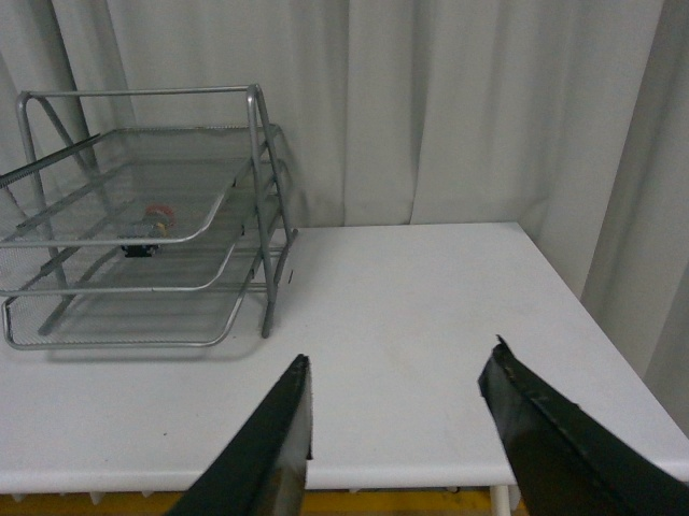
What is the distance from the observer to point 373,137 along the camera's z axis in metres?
0.656

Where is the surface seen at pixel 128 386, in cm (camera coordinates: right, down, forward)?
(-22.7, 13.0, 44.7)

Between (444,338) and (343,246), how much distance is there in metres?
0.249

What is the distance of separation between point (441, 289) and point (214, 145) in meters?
0.402

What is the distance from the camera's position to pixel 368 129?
65.0cm

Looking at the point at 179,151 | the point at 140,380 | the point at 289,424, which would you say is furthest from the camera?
the point at 179,151

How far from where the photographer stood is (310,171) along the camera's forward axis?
2.267 ft

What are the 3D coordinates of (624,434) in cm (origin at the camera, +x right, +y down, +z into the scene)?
(25.3, 15.5, 38.3)

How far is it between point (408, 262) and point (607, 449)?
1.905ft

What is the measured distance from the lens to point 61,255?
1.735 feet

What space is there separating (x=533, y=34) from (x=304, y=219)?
0.435 m

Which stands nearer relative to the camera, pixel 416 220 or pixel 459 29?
pixel 459 29

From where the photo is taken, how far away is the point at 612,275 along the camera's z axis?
0.743 m

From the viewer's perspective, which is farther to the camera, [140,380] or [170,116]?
[170,116]

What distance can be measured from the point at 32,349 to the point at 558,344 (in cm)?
58.1

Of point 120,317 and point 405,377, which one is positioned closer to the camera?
point 405,377

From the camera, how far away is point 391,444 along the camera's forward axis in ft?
1.249

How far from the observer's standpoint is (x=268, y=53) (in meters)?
0.586

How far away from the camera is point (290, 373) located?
0.090 m

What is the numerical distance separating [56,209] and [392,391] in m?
0.437

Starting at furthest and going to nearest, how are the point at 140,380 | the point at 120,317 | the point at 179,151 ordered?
1. the point at 179,151
2. the point at 120,317
3. the point at 140,380

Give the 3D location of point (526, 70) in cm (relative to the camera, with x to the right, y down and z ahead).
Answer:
(25.7, -27.3, 60.1)

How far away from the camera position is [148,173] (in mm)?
635
